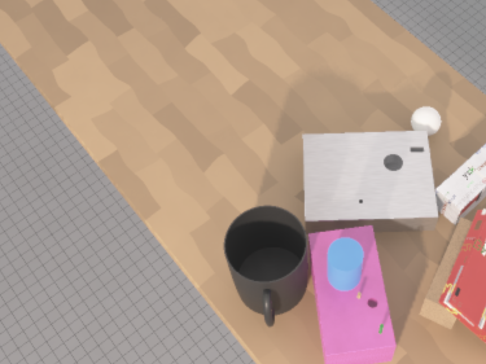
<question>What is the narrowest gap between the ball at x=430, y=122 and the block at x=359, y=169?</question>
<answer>approx. 7 millimetres</answer>
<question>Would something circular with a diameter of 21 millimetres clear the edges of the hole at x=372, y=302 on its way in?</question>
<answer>no</answer>
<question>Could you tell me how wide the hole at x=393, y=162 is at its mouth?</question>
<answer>approx. 27 millimetres</answer>
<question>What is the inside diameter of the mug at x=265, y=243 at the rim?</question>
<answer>approx. 94 millimetres</answer>
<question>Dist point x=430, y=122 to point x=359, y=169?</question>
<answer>approx. 130 millimetres</answer>
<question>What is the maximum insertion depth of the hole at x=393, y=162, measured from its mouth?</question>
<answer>approx. 24 millimetres</answer>
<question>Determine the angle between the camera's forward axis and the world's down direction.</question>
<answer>approx. 29 degrees</answer>
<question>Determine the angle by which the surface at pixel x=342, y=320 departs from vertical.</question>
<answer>approx. 90 degrees</answer>
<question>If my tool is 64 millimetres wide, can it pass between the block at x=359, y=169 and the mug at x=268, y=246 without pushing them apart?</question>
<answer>no</answer>
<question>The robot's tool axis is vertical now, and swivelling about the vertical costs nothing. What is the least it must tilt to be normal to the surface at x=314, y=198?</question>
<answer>approx. 0 degrees</answer>
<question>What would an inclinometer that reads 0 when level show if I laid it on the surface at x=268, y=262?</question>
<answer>approx. 0 degrees</answer>
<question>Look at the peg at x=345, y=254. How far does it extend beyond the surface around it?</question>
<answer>approx. 65 millimetres</answer>
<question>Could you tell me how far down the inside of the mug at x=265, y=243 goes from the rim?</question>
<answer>approx. 118 millimetres</answer>
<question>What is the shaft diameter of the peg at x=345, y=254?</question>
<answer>approx. 41 millimetres</answer>
